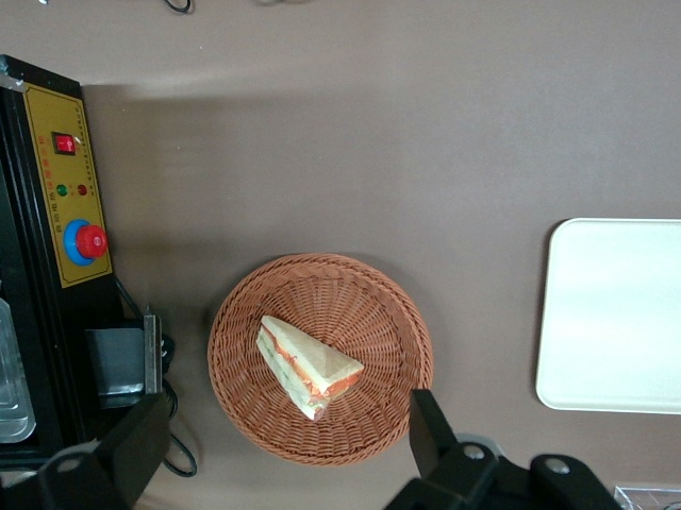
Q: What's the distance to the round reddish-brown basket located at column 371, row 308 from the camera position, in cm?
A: 55.7 centimetres
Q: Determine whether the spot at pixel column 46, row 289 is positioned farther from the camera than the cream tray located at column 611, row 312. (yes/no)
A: no
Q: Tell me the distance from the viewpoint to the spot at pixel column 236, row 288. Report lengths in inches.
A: 20.6 inches
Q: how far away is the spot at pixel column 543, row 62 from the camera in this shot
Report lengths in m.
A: 0.503 metres
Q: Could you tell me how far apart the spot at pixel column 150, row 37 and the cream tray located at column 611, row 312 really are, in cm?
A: 70.8 centimetres
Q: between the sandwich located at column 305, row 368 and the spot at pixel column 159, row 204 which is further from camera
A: the spot at pixel column 159, row 204
